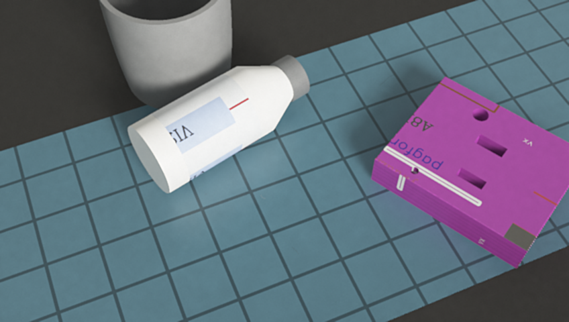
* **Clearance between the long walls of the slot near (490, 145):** 0.009 metres
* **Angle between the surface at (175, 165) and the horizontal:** 61 deg
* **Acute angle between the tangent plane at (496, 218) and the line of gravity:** 90 deg
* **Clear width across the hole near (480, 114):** 0.011 metres
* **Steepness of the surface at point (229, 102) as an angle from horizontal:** 20 deg
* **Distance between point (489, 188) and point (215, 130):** 0.176 metres
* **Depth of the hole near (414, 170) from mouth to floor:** 0.005 metres
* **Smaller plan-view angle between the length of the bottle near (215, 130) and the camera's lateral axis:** 37 deg
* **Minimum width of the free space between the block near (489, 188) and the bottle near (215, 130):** 0.068 metres
